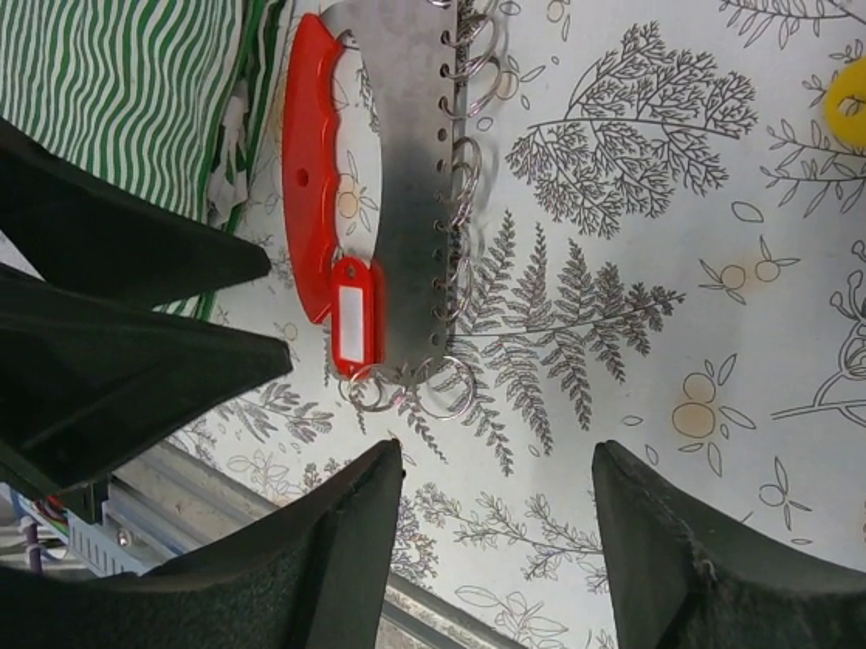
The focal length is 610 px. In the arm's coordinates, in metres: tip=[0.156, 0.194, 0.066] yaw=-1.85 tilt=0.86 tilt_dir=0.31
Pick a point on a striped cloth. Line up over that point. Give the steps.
Striped cloth: pixel (126, 79)
Where the gripper would land: (599, 407)
Offset right in the image ≈ -0.246 m
Offset up in the image ≈ 0.135 m
Image right, in the arm's axes = (cos(yaw), sin(yaw)) = (cos(-1.85), sin(-1.85)) = (-0.276, -0.961)
Image up, in the arm's axes = (-sin(yaw), cos(yaw)) = (0.961, -0.276)
Move = offset right * image right + offset up * image up = -0.246 * (-0.276, -0.961) + 0.135 * (0.961, -0.276) = (0.198, 0.199) m
Target = tip + move = (0.156, 0.194) + (0.198, 0.199) = (0.354, 0.393) m
Length of the move = sqrt(0.198^2 + 0.199^2) = 0.281 m
Lined up already (within 0.02 m)? 0.281 >= 0.02, so no
